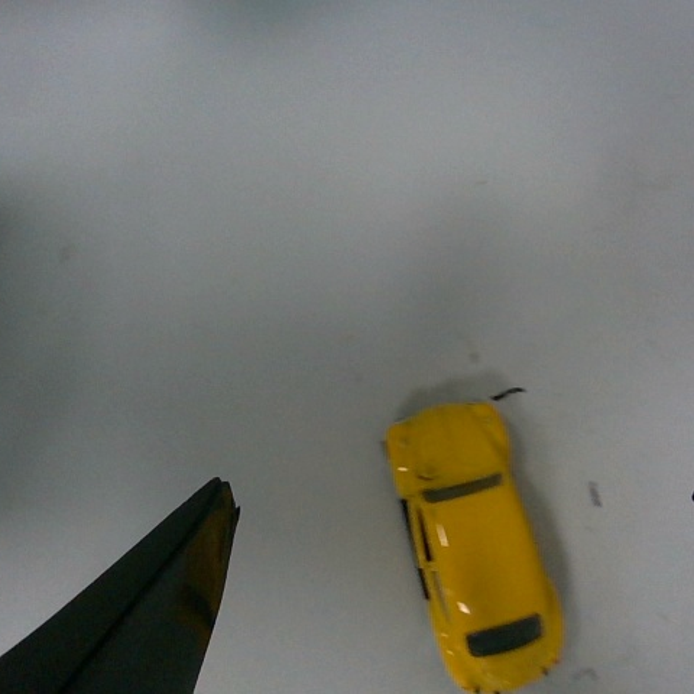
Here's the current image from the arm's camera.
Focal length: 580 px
State whether the toy appears left or right of the gripper. Answer in JSON.

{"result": "right"}

on the wrist cam picture how far up or down is the toy from where the fingers aim
Answer in centimeters. Answer in JSON. Positive means down.

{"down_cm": 8.1}

Tell me how far into the scene the toy sits, measured from the camera. Answer in centimeters. Answer in JSON.

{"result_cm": 19.2}

